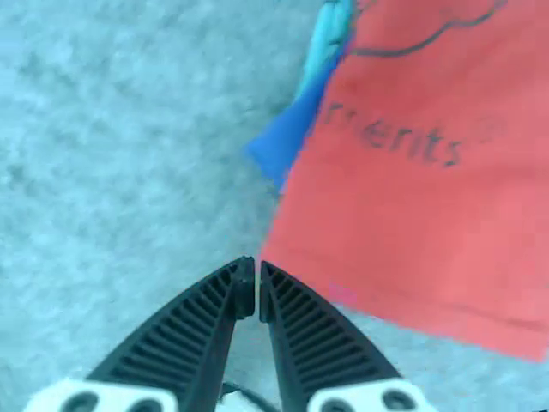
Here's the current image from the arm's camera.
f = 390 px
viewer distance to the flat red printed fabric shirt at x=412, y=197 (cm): 19
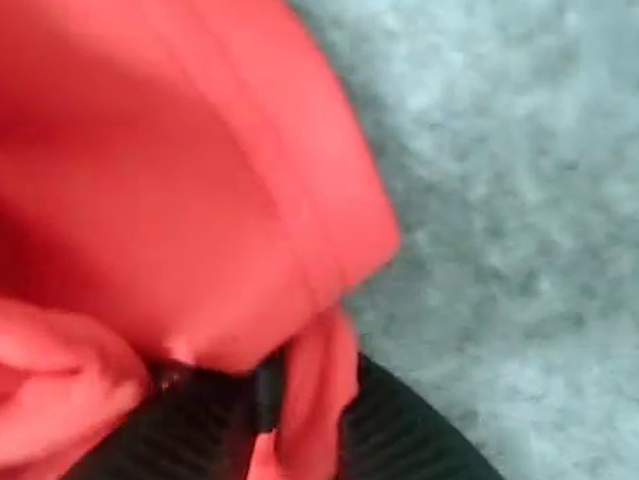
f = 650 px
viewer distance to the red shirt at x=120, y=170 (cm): 10
